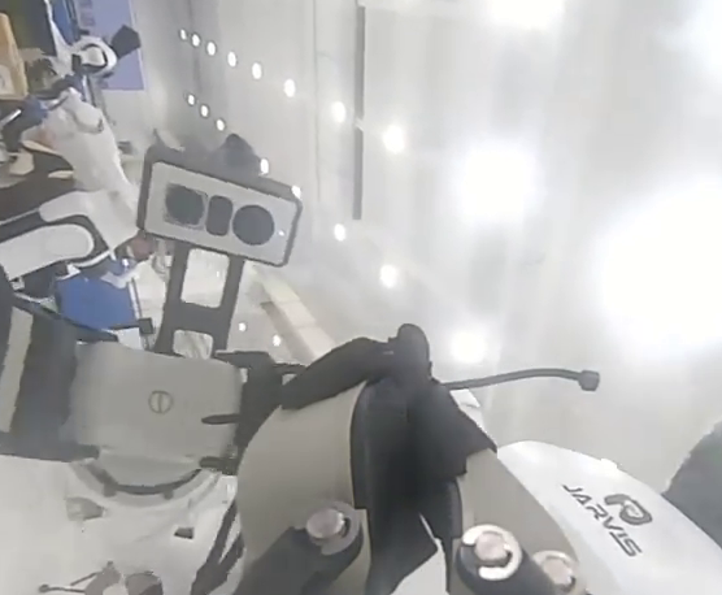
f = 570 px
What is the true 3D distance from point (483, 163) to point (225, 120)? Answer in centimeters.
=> Just about 428.5 cm.
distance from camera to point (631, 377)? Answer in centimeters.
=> The camera is 387.5 cm from point (631, 377).
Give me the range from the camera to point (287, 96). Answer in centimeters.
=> Close to 749.0 cm.
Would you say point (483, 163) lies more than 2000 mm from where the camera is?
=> Yep.
